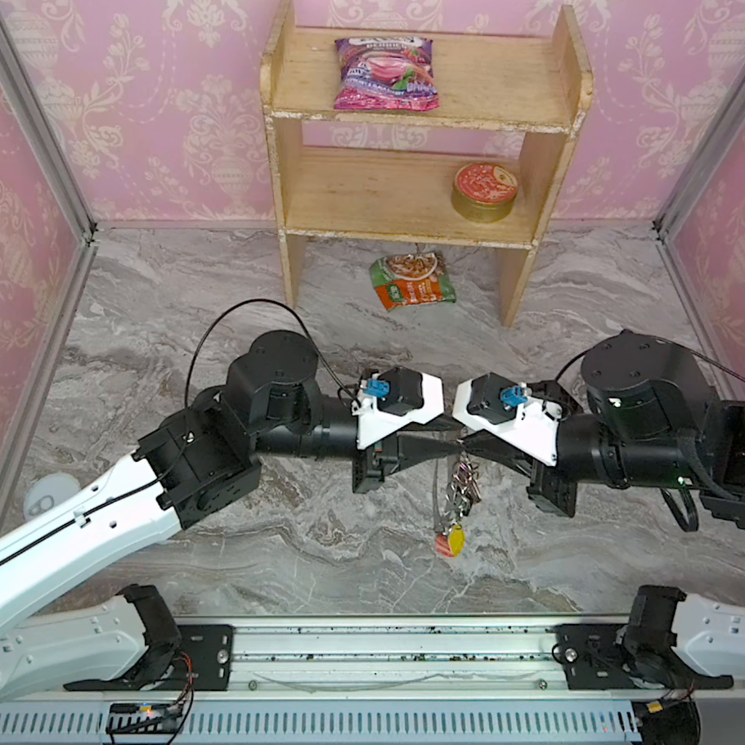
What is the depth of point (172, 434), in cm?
50.2
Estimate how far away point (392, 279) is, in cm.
113.3
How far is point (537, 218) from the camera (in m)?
0.877
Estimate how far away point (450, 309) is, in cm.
109.5
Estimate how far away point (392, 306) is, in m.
1.096
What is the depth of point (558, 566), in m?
0.820
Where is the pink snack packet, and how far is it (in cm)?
(375, 74), 76.9 cm
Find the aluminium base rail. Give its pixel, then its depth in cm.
(439, 687), 73.5 cm
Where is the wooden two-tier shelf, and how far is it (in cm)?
(538, 91), 79.6 cm
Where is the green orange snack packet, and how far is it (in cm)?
(402, 278), 112.7 cm
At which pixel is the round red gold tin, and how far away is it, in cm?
(483, 193), 93.0 cm
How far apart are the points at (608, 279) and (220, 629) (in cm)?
87.9
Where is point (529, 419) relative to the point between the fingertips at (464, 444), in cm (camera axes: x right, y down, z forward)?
2.8, -5.0, -11.4
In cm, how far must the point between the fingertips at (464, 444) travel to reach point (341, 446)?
13.1
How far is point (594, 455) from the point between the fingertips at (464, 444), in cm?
14.1
